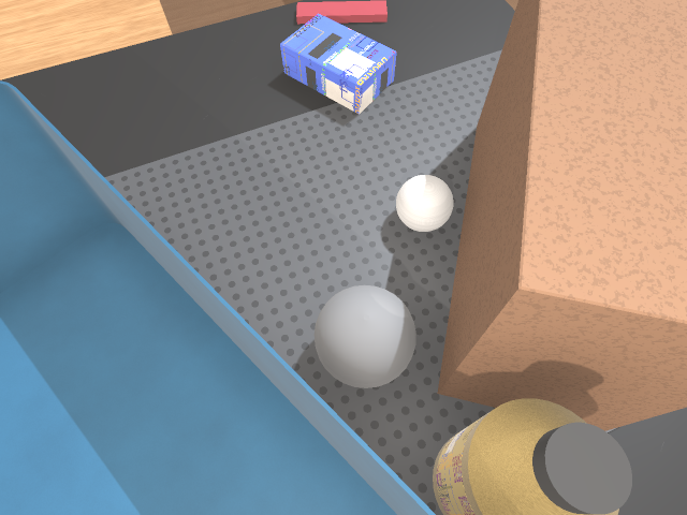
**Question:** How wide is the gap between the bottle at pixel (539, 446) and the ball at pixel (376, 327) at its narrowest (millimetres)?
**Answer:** 48

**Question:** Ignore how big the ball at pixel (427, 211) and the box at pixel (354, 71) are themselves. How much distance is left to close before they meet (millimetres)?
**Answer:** 107

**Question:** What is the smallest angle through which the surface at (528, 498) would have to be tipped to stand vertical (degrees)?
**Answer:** 34

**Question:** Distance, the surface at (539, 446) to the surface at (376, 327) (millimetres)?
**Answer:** 116

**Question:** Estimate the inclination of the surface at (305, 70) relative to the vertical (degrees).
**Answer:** 0

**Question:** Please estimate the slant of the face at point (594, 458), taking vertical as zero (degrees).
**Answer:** 90

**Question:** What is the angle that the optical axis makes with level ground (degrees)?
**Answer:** 62

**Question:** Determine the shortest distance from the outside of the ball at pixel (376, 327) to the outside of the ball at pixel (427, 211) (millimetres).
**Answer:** 68

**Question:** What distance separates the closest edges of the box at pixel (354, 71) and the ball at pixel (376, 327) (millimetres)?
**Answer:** 199

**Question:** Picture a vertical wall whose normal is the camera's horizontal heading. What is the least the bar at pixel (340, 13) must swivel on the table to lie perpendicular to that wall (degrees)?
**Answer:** 89

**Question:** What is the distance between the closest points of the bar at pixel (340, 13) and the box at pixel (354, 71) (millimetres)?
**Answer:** 37

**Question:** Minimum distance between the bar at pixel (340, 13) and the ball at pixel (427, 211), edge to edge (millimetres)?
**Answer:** 240

